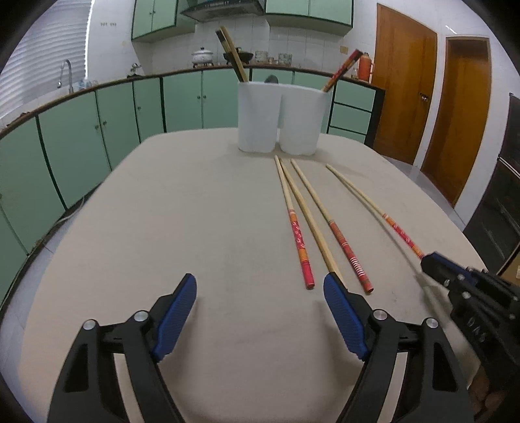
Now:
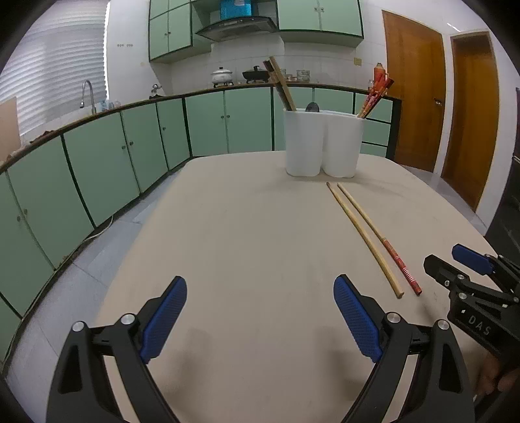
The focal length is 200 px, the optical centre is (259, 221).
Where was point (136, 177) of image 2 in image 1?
[108, 158]
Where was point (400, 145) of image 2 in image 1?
[381, 136]
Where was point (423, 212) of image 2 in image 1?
[389, 197]
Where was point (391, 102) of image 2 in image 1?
[373, 91]
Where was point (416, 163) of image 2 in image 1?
[396, 155]
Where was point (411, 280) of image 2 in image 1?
[360, 274]
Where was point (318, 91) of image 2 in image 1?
[298, 75]
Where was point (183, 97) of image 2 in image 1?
[160, 76]
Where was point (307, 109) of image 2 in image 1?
[265, 82]
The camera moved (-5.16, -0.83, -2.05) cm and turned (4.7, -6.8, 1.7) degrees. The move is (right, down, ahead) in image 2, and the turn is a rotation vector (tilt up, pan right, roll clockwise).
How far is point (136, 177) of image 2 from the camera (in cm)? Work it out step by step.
Match in image 1: (108, 158)
Lens distortion: too large to triangulate
Depth ≈ 130.2 cm
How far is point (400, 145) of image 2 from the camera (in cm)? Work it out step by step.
Match in image 1: (381, 136)
Lens distortion: too large to triangulate
Depth ≈ 186.0 cm
